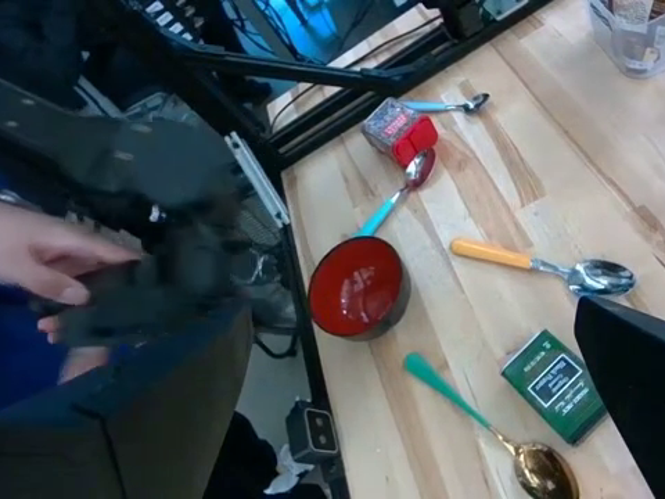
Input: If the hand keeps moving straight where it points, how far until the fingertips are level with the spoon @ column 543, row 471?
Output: 7.0 in.
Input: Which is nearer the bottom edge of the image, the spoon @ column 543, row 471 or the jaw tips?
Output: The spoon @ column 543, row 471.
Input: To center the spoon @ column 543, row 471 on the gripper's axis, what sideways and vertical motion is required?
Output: Right 4.7 in and down 9.5 in.
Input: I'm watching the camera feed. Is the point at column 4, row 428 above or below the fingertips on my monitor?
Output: Below.
